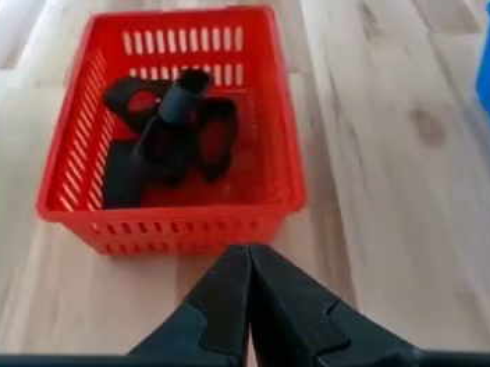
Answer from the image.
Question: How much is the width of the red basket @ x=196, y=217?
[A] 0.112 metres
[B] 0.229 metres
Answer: A

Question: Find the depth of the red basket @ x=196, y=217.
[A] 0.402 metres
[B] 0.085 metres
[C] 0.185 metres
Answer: C

